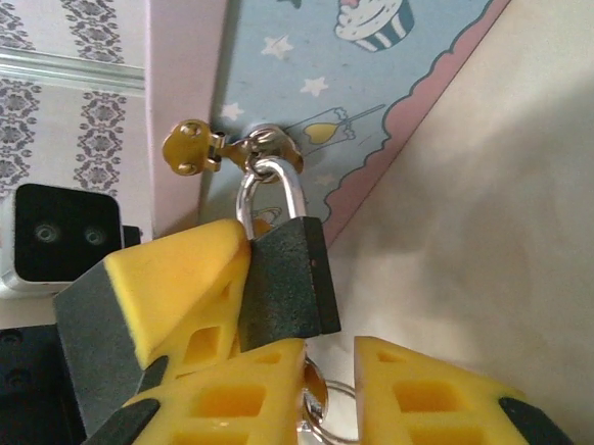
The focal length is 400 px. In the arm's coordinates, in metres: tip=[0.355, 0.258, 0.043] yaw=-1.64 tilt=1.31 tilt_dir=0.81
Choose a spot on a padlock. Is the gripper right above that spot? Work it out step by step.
Padlock: at (289, 299)
Spot straight below the gripper: (445, 348)
Error right in the picture ≈ -0.004 m
Error up in the picture ≈ 0.013 m
Picture right, in the arm's axes = (cos(yaw), sin(yaw)) = (cos(-1.64), sin(-1.64)) = (-0.069, -0.998)
Picture up, in the arm's axes = (-sin(yaw), cos(yaw)) = (0.998, -0.069)
Move = error right · picture right + error up · picture up = -0.004 · (-0.069, -0.998) + 0.013 · (0.998, -0.069) = (0.013, 0.003) m
Goal = tip + move = (0.355, 0.258) + (0.013, 0.003) = (0.368, 0.261) m
Length of the move = √(0.013² + 0.003²) = 0.013 m
Lined up (within 0.02 m)? 0.013 < 0.02, so yes
